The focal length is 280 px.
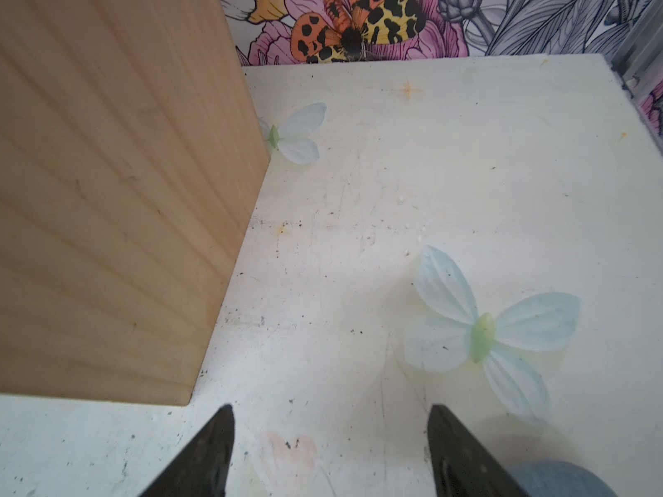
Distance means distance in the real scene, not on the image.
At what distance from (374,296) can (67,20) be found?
18.3 cm

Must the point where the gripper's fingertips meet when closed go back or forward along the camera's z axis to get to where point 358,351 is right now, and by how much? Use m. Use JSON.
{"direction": "forward", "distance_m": 0.087}

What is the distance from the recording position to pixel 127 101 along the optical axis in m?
0.113

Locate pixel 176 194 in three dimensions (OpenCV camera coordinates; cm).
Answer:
(-7.9, -2.5, 14.4)

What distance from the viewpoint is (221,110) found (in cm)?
17.9

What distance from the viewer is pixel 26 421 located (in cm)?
17.2

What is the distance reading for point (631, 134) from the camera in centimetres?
24.9

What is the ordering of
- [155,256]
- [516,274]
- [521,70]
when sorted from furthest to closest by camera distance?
1. [521,70]
2. [516,274]
3. [155,256]

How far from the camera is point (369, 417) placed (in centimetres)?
16.0

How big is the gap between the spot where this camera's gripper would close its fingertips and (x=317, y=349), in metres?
0.089

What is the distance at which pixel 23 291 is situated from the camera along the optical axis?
0.271 feet

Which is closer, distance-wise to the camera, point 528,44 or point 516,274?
point 516,274

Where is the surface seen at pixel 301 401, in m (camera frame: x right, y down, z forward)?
(-0.018, 0.088, 0.166)

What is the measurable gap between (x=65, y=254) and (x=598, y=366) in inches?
10.56

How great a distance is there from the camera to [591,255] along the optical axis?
0.651ft

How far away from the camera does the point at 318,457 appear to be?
15.3 cm

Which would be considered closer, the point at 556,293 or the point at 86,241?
the point at 86,241

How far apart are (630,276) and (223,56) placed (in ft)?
0.982

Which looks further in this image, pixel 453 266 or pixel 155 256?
pixel 453 266

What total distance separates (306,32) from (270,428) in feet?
1.247

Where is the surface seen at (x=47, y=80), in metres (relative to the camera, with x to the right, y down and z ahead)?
(-0.085, -0.047, 0.087)

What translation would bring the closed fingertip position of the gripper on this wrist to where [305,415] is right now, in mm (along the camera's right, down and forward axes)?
(-15, 39, 72)

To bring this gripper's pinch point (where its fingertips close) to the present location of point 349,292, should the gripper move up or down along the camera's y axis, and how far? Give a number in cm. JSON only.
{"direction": "up", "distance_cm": 2.5}

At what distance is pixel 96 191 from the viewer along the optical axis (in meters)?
0.103

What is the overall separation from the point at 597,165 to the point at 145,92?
322 mm

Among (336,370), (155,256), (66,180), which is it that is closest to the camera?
(66,180)
